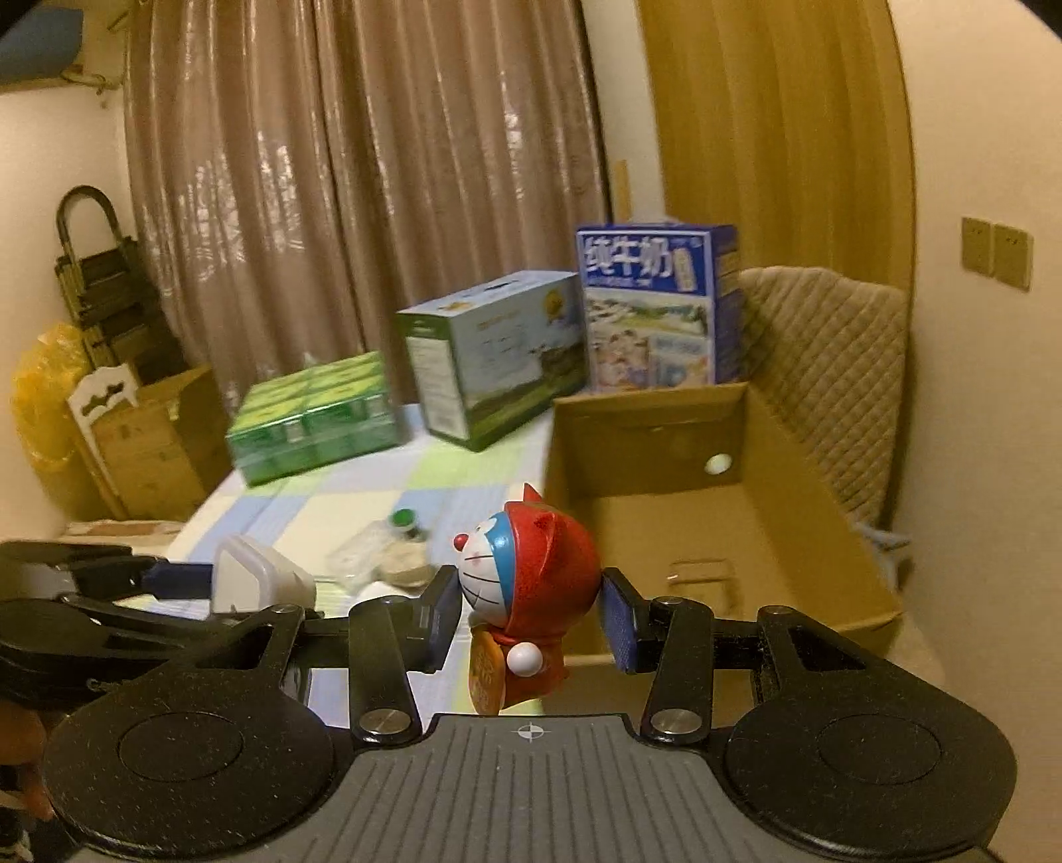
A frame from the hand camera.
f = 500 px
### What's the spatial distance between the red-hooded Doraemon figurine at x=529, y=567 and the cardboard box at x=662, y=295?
0.614 m

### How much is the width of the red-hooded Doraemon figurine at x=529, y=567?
0.034 m

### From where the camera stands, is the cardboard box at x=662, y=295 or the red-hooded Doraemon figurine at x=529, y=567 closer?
the red-hooded Doraemon figurine

